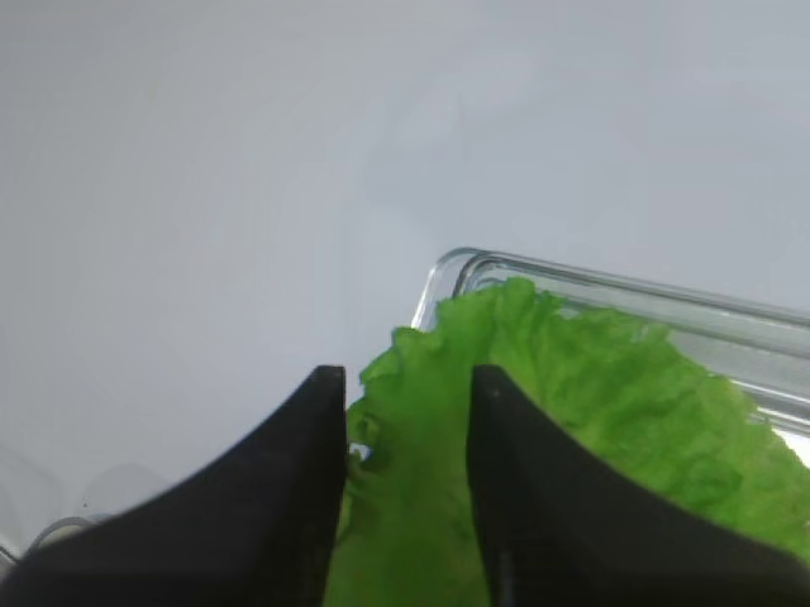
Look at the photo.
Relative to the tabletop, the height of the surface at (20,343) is 0 cm.
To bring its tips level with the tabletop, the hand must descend 11 cm.
